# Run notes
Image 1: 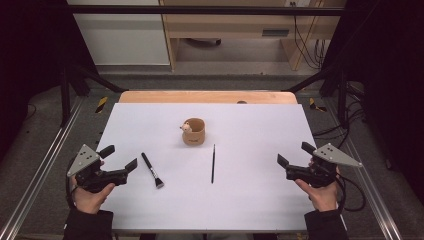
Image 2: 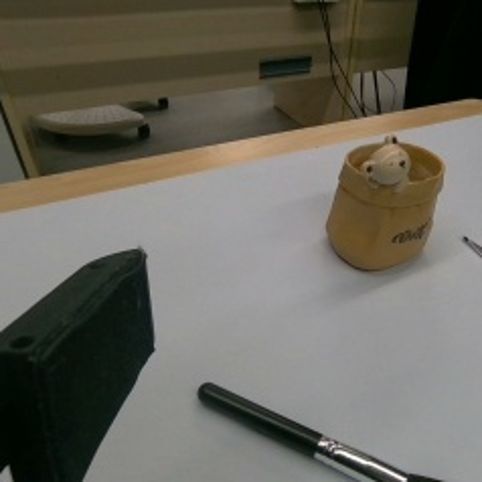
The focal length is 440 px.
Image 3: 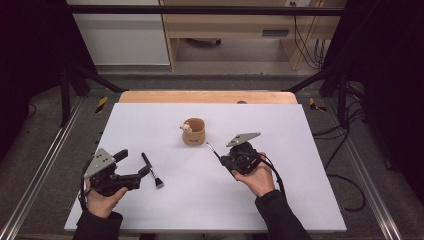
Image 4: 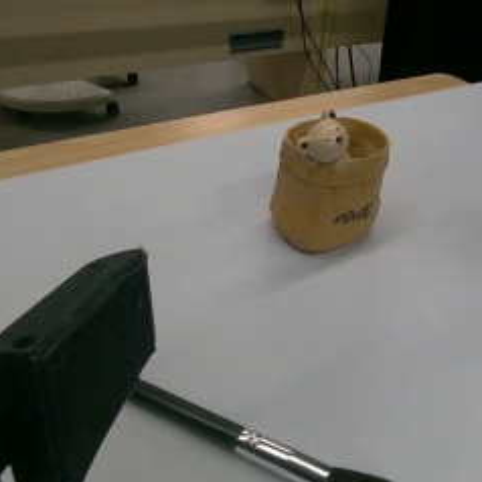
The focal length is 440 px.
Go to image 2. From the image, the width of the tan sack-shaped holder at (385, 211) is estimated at 7.5 cm.
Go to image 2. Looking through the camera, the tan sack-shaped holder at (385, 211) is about 31.3 cm away.
